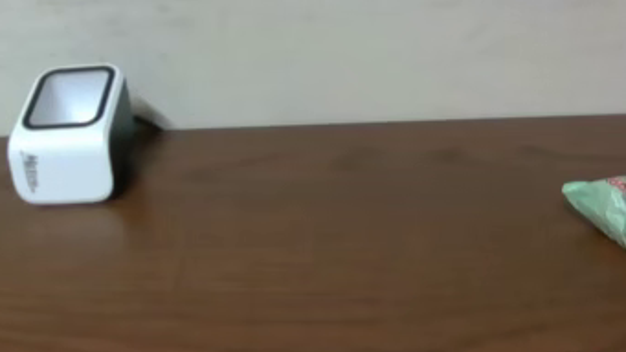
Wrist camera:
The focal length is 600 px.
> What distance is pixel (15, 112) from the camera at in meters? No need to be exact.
0.62 m
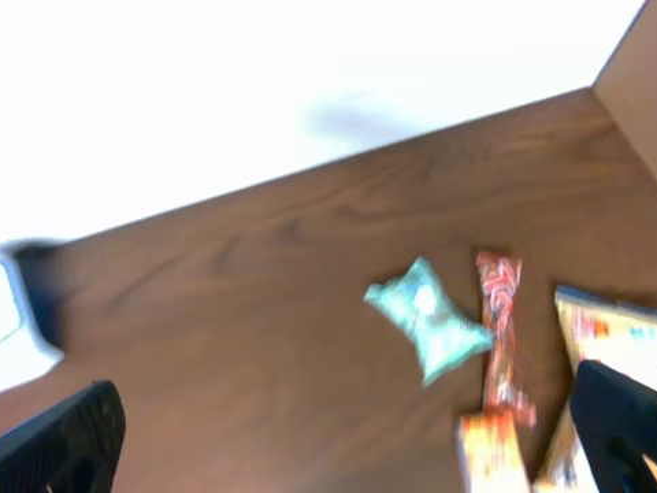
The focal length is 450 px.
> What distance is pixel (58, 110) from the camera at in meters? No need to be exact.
0.37 m
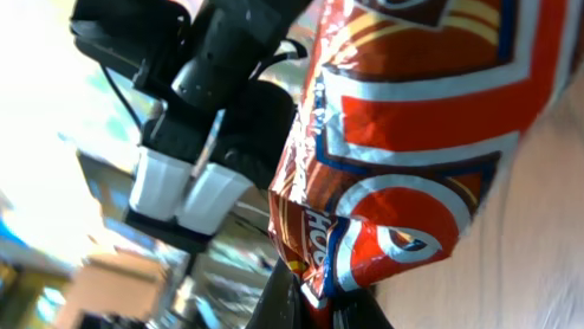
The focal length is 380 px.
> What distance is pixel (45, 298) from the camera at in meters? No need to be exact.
3.45 m
